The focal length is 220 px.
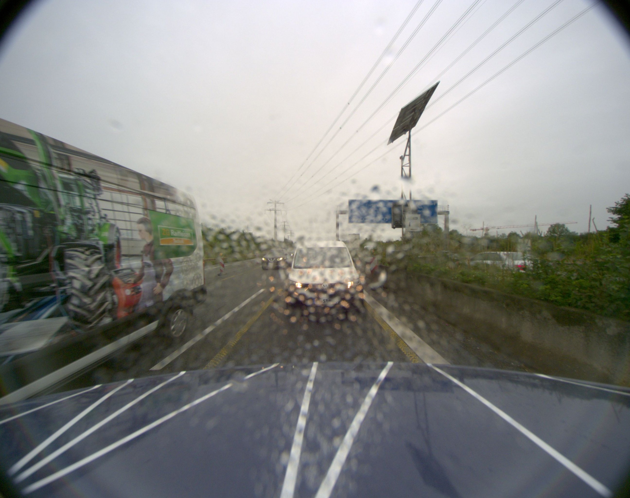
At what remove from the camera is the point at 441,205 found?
131 ft

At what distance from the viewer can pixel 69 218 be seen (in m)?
2.17

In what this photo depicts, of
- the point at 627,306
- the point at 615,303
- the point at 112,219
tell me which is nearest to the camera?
the point at 627,306

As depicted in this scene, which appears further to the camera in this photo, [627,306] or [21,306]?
[627,306]

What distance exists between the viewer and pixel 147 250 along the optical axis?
312 centimetres

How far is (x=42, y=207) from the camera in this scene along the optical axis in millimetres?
1944

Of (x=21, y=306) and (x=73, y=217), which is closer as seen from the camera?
(x=21, y=306)

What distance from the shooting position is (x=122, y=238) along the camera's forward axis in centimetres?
273

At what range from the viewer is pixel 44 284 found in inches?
75.6

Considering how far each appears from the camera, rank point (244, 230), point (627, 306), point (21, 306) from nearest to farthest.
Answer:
point (21, 306) → point (627, 306) → point (244, 230)

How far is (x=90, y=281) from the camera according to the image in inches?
90.8

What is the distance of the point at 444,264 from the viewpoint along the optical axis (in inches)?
252

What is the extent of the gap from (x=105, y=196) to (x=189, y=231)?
1.67 m

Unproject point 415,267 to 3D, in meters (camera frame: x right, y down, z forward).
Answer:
(2.91, 0.46, 6.46)

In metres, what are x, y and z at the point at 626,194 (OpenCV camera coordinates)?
(37.20, -6.84, 26.49)

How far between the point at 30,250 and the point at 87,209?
689 millimetres

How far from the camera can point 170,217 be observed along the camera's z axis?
12.1 ft

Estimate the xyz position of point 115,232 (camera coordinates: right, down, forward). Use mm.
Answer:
(-2401, -232, 2640)

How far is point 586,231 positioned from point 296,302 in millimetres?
121619

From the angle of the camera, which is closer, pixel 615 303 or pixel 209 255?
pixel 615 303

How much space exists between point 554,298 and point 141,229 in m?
5.48

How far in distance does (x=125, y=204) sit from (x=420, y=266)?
7.05 meters

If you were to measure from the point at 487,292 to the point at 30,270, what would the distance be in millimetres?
5878
